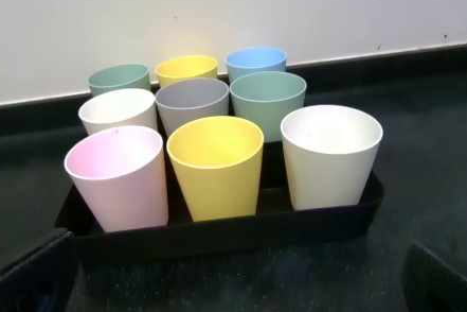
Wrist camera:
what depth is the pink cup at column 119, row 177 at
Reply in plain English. In camera coordinates, the pink cup at column 119, row 177 has a depth of 0.236 m.
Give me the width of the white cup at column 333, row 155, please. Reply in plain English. Width-wise, the white cup at column 333, row 155 comes in at 0.064 m.
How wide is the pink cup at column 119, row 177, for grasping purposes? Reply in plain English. The pink cup at column 119, row 177 has a width of 0.065 m.
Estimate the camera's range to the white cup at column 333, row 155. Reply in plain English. The white cup at column 333, row 155 is at a depth of 0.236 m.
